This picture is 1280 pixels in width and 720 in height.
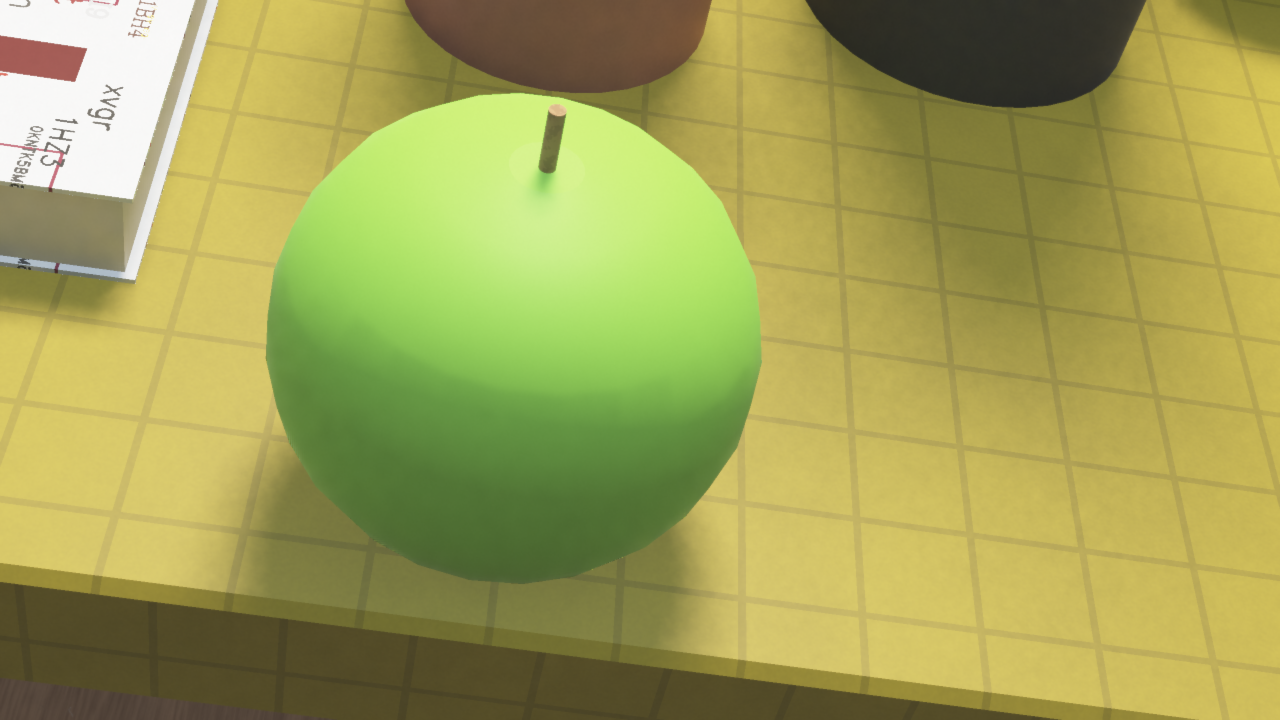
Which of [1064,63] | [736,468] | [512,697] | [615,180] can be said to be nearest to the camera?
[615,180]

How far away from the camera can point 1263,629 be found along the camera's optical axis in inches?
12.19

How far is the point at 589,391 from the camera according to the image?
0.803 ft

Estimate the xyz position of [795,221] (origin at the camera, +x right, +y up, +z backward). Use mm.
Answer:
(30, 27, -360)

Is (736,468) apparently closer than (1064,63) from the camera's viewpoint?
Yes

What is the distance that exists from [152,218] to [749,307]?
12.0 centimetres

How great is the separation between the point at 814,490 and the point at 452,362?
0.300 ft

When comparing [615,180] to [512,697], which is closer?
[615,180]

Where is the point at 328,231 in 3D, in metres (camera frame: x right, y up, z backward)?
(-0.043, 0.018, -0.255)

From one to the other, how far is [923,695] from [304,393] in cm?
10.8

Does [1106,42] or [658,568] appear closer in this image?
[658,568]

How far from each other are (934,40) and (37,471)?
7.96 inches

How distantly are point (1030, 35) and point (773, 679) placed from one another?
6.39 inches

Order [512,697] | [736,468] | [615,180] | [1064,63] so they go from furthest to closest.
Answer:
[1064,63], [736,468], [512,697], [615,180]

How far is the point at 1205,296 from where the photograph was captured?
14.41 inches

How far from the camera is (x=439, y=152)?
0.838 feet

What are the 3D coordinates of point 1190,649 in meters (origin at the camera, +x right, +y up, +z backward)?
(0.090, -0.047, -0.304)

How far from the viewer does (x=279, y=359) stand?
0.260 m

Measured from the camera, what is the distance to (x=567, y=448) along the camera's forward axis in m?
0.246

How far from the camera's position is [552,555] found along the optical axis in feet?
0.851

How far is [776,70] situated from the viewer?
39.2 centimetres

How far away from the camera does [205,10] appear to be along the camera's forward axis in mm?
371
